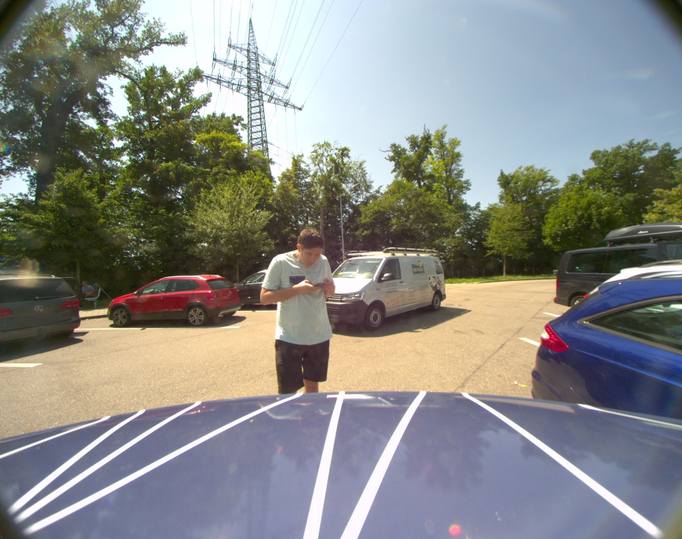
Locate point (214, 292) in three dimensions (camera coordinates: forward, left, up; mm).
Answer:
(7133, 3822, -603)

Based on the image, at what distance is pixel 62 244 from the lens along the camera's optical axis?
11048 mm

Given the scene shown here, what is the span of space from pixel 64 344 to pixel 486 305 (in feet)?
44.3

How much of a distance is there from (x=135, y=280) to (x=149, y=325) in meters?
15.1

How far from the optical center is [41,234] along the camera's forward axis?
11044 mm

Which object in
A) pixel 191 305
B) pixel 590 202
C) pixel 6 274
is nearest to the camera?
pixel 191 305

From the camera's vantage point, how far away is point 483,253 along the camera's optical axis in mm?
33963

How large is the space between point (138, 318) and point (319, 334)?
764 cm

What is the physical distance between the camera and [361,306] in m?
5.62

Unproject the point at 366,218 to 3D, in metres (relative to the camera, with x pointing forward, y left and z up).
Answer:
(27.94, -2.82, 6.30)

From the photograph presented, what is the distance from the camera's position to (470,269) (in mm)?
35171

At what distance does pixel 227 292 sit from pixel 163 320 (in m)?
1.81

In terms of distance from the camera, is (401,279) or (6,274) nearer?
(401,279)

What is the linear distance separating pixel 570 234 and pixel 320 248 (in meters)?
26.1

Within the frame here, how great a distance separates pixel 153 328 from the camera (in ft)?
24.6

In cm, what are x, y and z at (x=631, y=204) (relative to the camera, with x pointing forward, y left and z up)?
(4565, -5506, 1295)

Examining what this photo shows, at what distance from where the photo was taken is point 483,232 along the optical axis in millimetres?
34449

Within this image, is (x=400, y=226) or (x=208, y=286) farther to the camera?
(x=400, y=226)

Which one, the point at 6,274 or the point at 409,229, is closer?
the point at 6,274

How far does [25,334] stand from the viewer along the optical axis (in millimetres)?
4945

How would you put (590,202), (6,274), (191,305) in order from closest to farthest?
(191,305), (6,274), (590,202)

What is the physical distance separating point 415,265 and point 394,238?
20337 millimetres

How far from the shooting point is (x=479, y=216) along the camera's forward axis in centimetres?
4300
